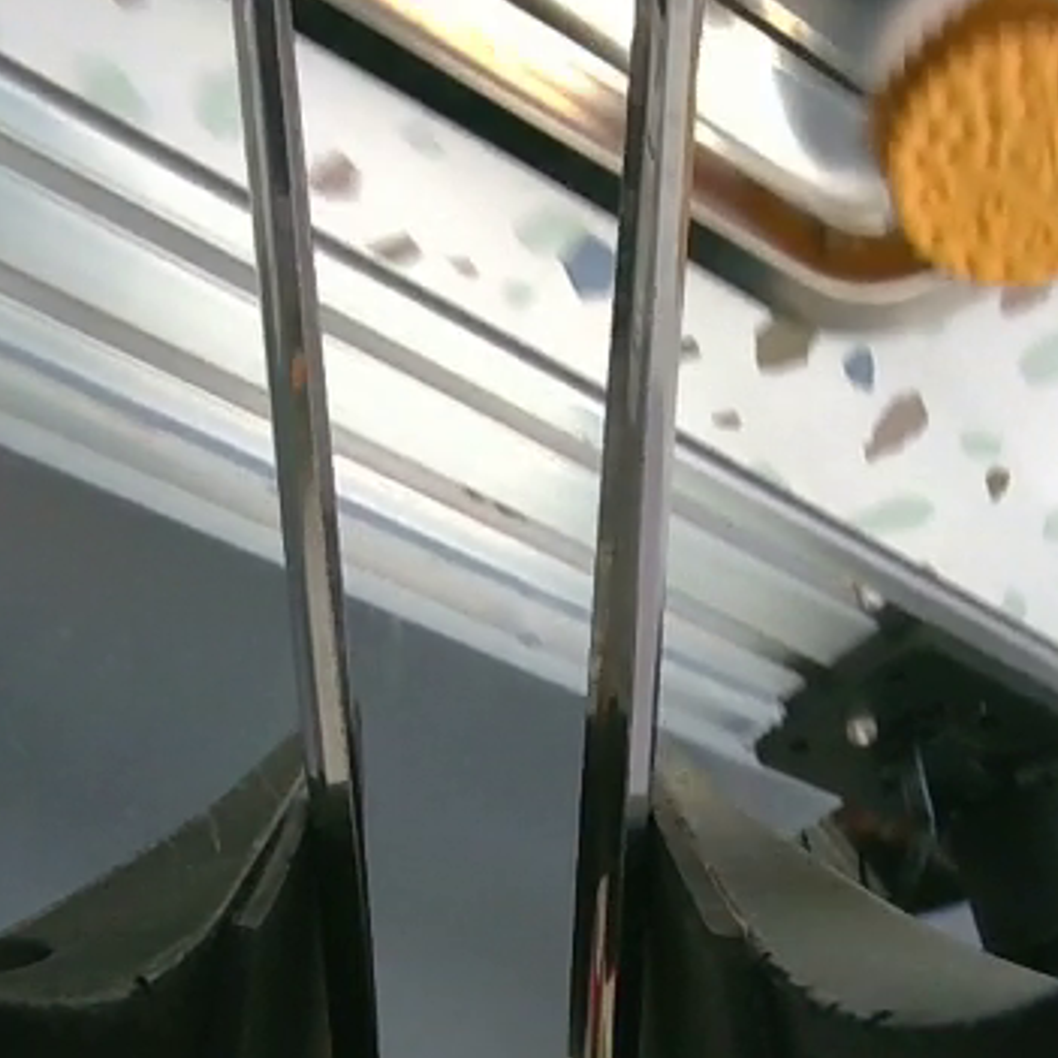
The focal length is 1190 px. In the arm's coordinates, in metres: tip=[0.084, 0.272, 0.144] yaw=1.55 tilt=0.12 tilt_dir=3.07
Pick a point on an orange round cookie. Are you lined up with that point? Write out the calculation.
Orange round cookie: pixel (1020, 131)
Going straight down, the gripper lands at: (484, 231)
Gap right in the picture ≈ 0.100 m
Gap up in the picture ≈ 0.029 m
Picture right, in the arm's axes = (cos(yaw), sin(yaw)) = (cos(1.55), sin(1.55)) = (0.021, 1.000)
Picture up, in the arm's axes = (-sin(yaw), cos(yaw)) = (-1.000, 0.021)
Move = gap right × picture right + gap up × picture up = 0.100 × (0.021, 1.000) + 0.029 × (-1.000, 0.021) = (-0.027, 0.101) m
Goal = tip + move = (0.084, 0.272) + (-0.027, 0.101) = (0.057, 0.373) m
Length of the move = √((-0.027)² + 0.101²) = 0.105 m
Lined up (within 0.02 m)? 0.105 ≥ 0.02, so no
